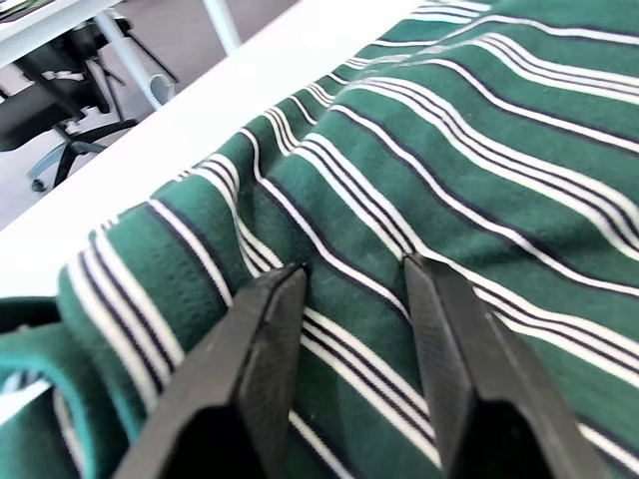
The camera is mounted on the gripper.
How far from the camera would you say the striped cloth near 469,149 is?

About 10.8 centimetres.

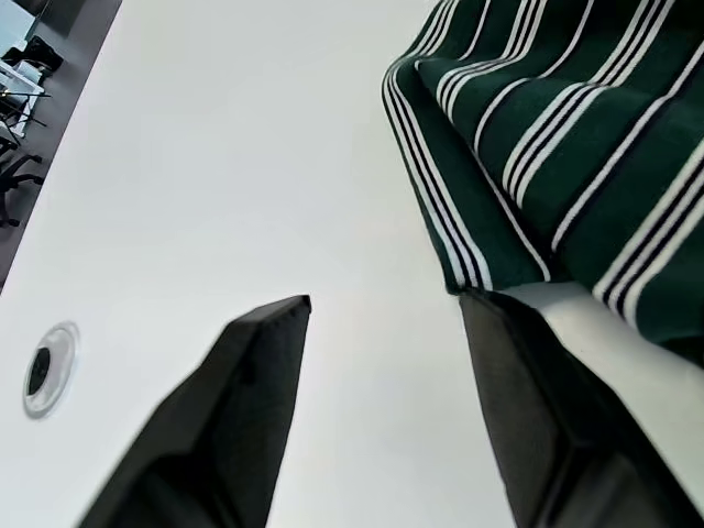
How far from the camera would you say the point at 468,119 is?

About 14.4 centimetres.

